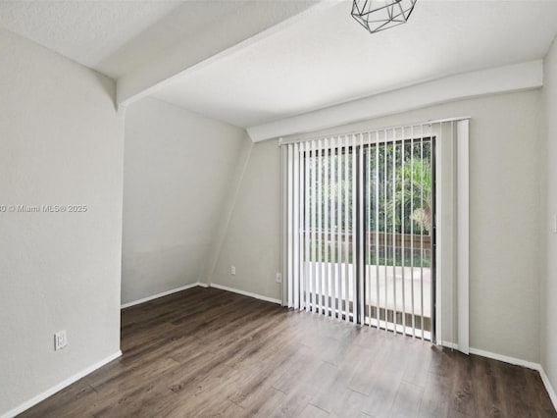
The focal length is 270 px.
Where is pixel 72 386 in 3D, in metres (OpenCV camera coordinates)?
(-1.51, 1.29, 1.99)

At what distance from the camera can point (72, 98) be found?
2.00 m

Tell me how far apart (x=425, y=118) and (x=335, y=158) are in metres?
0.97

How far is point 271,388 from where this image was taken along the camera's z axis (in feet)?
6.62

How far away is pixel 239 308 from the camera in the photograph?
11.8 ft

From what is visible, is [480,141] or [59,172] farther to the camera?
[480,141]

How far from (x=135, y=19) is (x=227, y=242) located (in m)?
3.19

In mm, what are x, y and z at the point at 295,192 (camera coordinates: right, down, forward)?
(218, -210, 3543)

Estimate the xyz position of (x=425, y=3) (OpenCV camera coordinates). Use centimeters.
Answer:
(81, -114, 153)

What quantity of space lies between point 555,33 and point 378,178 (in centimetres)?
157

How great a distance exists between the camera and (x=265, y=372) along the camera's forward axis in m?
2.21

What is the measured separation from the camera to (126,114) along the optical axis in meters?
2.62

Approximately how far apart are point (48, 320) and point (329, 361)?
217cm

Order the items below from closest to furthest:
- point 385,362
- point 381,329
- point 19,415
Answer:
point 19,415, point 385,362, point 381,329

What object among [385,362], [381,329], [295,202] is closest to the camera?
[385,362]

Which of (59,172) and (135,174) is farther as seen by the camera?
(135,174)

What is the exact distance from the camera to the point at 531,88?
87.7 inches

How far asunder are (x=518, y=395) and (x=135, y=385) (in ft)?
8.95

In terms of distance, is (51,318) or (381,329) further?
(381,329)

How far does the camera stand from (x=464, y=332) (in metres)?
2.47

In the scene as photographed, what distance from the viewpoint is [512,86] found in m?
2.24

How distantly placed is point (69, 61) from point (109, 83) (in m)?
0.30

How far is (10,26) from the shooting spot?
1.63 metres
